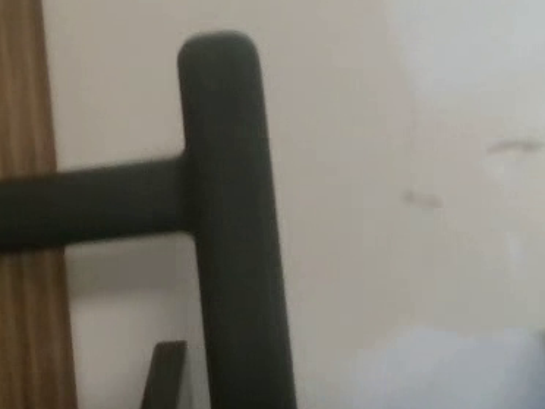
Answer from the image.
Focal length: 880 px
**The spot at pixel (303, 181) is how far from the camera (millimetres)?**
223

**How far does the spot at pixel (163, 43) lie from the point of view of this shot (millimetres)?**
226

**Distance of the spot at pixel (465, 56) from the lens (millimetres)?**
220

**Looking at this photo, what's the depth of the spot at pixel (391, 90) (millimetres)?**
221

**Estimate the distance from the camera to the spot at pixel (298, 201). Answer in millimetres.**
223

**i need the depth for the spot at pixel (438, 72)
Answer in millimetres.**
220

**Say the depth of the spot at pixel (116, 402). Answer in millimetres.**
221

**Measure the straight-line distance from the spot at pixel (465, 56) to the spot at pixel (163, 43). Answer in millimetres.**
75

